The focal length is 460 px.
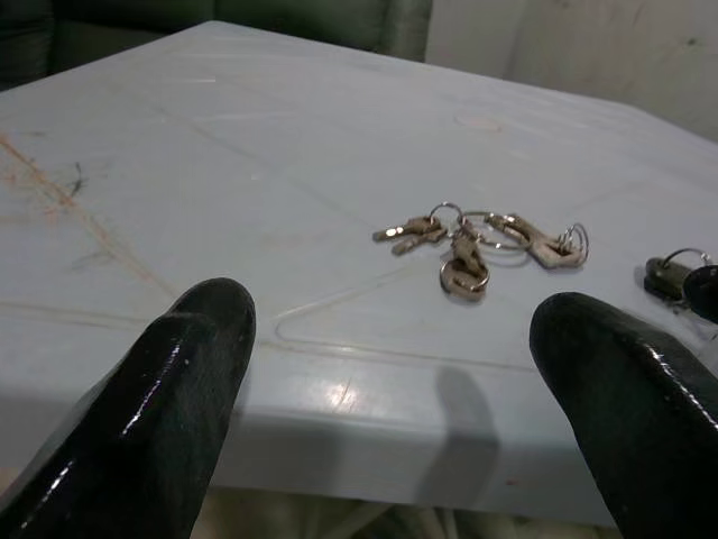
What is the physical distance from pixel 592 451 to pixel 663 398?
22mm

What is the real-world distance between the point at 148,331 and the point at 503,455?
0.12 meters

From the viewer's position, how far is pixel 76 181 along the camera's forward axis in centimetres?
23.5

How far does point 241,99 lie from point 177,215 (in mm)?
230

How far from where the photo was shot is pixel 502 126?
1.632ft

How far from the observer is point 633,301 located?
0.746ft

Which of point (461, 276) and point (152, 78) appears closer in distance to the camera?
point (461, 276)

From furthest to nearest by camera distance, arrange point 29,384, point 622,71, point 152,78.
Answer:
point 622,71, point 152,78, point 29,384

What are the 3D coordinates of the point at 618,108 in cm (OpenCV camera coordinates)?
(44.2, -27.8, 78.6)

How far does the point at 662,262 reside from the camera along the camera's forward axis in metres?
0.24

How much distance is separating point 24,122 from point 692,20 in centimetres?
108.0

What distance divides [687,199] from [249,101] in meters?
0.39

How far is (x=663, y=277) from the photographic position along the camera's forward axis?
23.3cm

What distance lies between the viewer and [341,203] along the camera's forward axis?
0.27 metres

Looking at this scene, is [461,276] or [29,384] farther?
[461,276]

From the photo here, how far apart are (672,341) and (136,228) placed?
20.7cm

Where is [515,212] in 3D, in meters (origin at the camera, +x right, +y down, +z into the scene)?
(0.098, -0.036, 0.294)

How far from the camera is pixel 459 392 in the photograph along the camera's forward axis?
0.519ft

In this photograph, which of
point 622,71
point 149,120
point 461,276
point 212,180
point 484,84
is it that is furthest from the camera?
point 622,71

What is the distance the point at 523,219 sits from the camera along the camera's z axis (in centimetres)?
27.8

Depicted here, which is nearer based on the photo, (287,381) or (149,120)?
(287,381)

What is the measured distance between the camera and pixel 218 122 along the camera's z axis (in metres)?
0.35

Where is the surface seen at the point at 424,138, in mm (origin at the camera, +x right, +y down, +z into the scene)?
(55, -116, 408)
